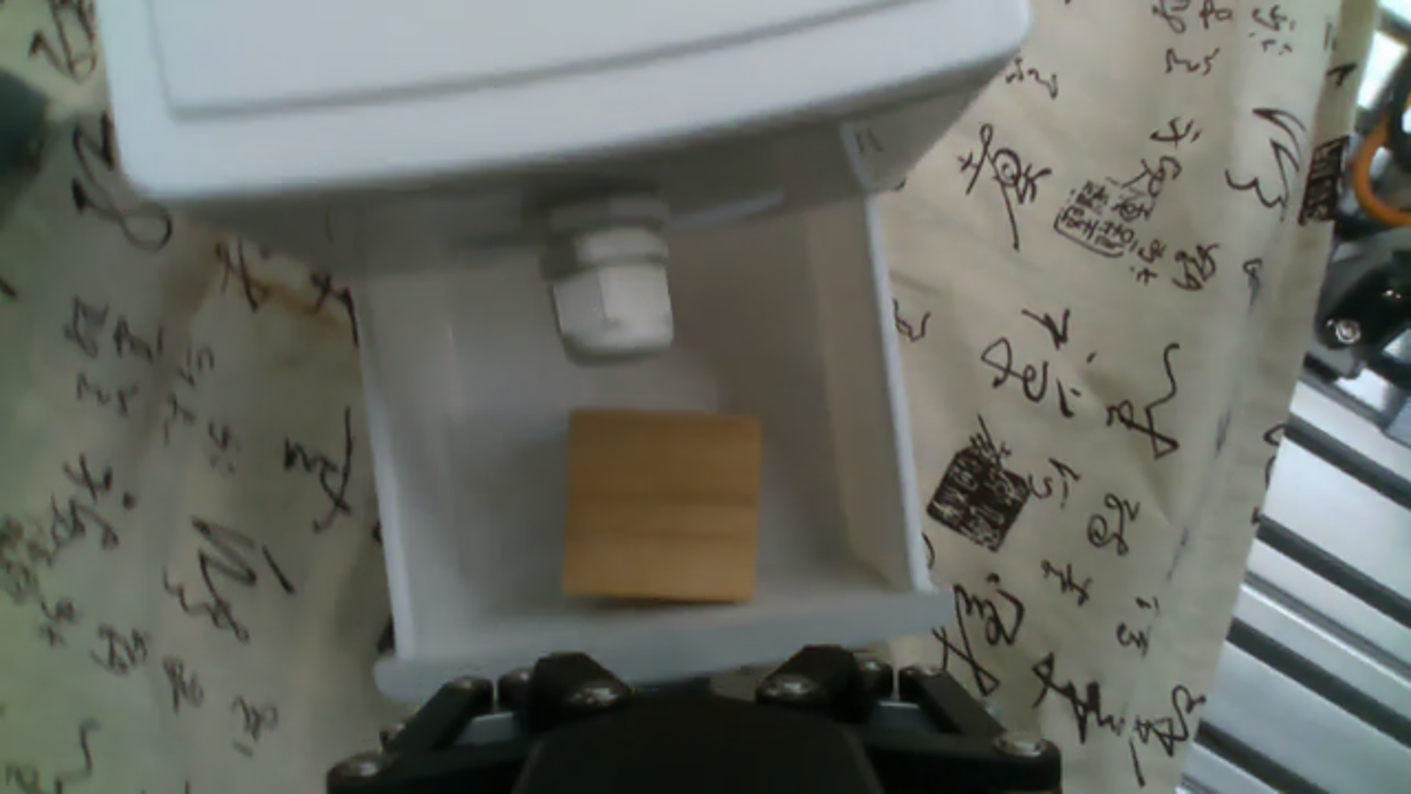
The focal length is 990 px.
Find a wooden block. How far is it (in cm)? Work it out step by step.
Position in the image: (664, 466)
Endpoints: (568, 502), (758, 510)
Size in the image = √((758 - 568)² + (510 - 502)²) = 190 px
Physical size ≈ 5.9 cm
Distance = focal length · physical size / size in the image = 990 · 5.9 / 190 = 30.7 cm
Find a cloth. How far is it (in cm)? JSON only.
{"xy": [1105, 219], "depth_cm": 38.8}
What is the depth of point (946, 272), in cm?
38.3
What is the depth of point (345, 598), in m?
0.372
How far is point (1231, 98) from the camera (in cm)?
35.2
